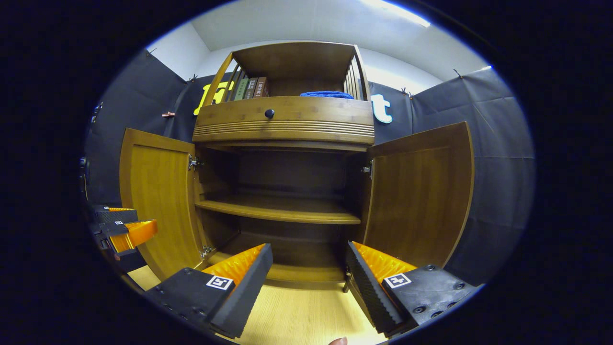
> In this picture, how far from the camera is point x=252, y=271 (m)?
0.088
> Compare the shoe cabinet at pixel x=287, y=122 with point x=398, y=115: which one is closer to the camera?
shoe cabinet at pixel x=287, y=122
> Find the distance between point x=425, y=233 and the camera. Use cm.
16.9
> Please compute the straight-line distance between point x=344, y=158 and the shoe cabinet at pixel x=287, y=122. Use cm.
47.0
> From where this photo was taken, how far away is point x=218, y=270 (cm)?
7.9
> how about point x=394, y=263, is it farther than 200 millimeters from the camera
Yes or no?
No
